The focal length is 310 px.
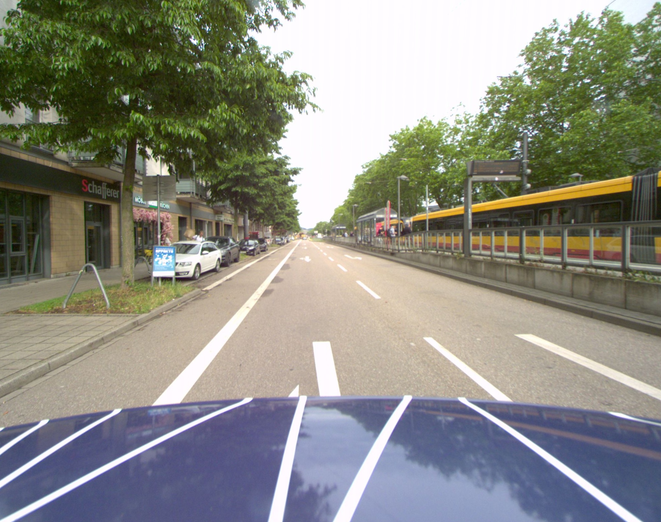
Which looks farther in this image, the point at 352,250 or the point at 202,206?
the point at 352,250

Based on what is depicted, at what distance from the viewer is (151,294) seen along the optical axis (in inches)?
308

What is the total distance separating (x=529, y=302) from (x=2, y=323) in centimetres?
1068

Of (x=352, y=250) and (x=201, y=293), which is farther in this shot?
(x=352, y=250)

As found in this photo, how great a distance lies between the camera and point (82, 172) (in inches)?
438

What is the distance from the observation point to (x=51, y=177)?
9692 mm

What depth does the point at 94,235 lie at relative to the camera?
46.0 ft

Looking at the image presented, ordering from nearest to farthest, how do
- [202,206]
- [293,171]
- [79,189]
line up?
[79,189]
[293,171]
[202,206]

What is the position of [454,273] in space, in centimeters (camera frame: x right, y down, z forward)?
(426, 42, 1137)

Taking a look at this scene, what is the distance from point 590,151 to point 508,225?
1311cm

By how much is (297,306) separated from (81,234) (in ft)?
33.4

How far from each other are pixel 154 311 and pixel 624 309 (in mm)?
8792

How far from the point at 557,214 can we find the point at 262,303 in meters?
17.4

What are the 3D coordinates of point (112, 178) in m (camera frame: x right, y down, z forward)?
(-9.51, -3.57, 12.37)

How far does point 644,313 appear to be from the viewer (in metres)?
5.28

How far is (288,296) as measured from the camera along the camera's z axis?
8.88 metres

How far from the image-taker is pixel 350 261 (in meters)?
19.1

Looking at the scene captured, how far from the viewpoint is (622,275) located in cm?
687

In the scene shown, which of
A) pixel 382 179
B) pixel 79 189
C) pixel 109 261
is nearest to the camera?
pixel 79 189

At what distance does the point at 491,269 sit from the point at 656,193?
259 inches

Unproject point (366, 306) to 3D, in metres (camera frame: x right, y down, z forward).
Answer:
(0.77, 1.05, 7.40)

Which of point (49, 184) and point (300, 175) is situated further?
point (300, 175)

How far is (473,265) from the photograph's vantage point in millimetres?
10124
